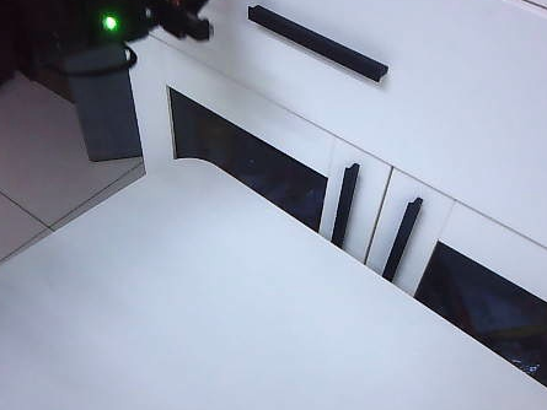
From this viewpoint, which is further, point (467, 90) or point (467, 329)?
point (467, 329)

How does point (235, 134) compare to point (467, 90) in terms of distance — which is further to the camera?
point (235, 134)

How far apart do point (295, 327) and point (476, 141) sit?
24.5 cm

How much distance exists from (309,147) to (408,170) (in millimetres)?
128

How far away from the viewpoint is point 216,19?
0.62m

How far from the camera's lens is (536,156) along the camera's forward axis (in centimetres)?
45.8

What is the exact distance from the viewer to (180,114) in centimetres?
77.9

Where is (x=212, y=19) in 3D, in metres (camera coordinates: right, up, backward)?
(-0.067, 0.205, -0.624)

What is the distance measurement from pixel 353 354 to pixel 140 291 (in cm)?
22.2

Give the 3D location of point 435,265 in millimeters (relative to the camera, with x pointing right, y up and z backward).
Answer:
(179, -67, -609)

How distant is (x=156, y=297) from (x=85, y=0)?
285 mm

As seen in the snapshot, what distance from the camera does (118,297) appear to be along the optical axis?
22.26 inches

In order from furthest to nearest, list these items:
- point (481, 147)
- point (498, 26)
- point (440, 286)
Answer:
1. point (440, 286)
2. point (481, 147)
3. point (498, 26)

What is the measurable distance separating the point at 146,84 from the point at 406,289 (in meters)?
0.45

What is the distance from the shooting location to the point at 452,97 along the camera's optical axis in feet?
1.57

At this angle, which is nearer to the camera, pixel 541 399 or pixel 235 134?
pixel 541 399

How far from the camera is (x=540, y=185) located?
18.50 inches

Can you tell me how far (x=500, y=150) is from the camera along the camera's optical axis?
1.563ft

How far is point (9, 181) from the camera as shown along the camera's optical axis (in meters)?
1.66

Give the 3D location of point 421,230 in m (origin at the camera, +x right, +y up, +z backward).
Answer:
(0.158, -0.027, -0.592)

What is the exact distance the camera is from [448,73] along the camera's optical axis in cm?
47.0

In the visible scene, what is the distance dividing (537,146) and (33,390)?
0.48 m

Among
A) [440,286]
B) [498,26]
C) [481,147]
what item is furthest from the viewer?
[440,286]
